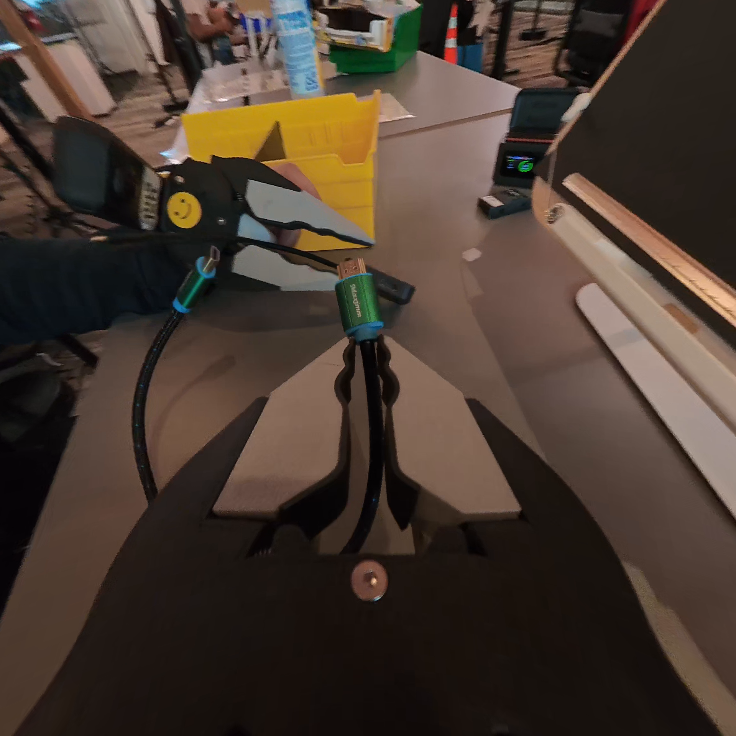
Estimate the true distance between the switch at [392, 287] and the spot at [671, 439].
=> 22.5cm
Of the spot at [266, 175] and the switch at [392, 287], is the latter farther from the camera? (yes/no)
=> yes
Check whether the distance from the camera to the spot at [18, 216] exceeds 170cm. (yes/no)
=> yes
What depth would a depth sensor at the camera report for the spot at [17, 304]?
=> 30.3cm
